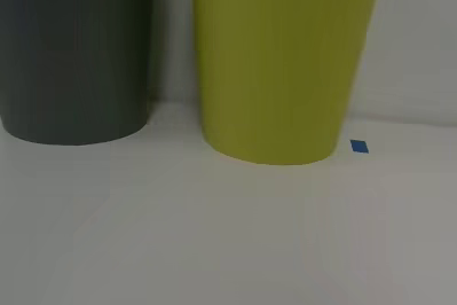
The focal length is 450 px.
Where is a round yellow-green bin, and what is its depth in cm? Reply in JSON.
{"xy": [285, 37], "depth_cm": 40.0}
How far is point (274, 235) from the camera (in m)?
0.355
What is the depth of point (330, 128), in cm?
47.8
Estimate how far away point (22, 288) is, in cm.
27.8
